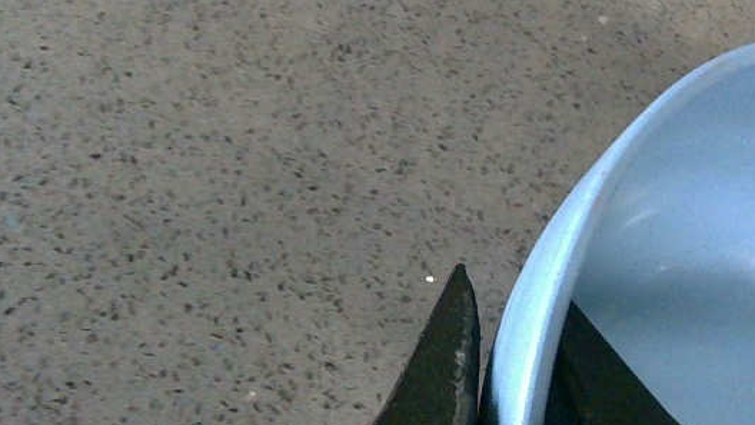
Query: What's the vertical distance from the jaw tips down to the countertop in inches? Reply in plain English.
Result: The tips are 2.8 inches up.
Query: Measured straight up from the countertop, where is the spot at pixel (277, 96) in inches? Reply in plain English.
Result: It's 0.0 inches up.
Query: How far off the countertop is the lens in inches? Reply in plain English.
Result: It's 6.8 inches up.
